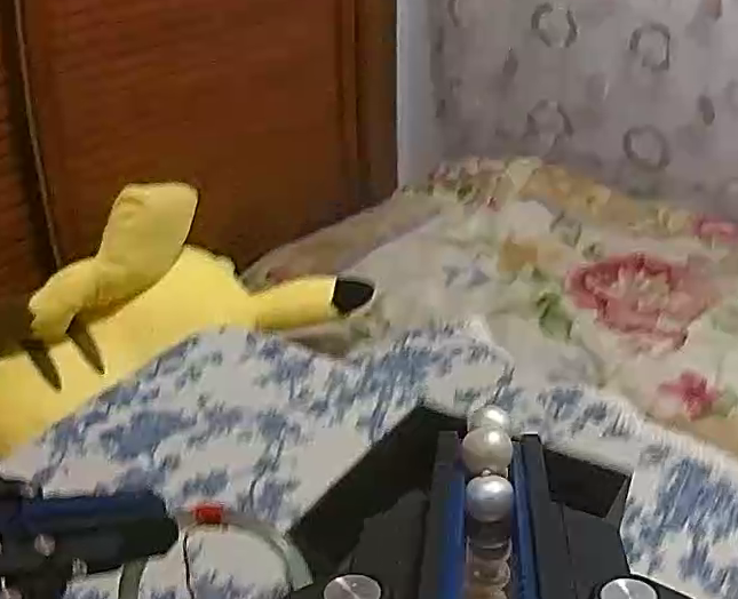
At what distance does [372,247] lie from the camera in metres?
1.245

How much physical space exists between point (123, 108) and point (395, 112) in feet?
4.783

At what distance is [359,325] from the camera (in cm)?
103.3

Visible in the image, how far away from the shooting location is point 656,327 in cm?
104.9

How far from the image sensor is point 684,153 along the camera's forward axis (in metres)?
1.966

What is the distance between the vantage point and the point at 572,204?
4.703ft

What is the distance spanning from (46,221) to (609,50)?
5.568 ft

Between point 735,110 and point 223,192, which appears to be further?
point 735,110

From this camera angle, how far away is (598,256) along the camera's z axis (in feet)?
4.185

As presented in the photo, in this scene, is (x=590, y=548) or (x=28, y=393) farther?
(x=28, y=393)

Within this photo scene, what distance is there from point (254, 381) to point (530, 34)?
1.917 m

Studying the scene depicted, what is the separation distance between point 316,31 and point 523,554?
1.338m

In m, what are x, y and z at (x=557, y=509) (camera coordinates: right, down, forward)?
(0.026, 0.030, 0.095)

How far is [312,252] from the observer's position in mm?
1243

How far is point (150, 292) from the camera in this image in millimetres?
793

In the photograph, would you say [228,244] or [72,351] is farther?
[228,244]

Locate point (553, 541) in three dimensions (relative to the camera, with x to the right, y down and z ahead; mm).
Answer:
(24, 33, 88)
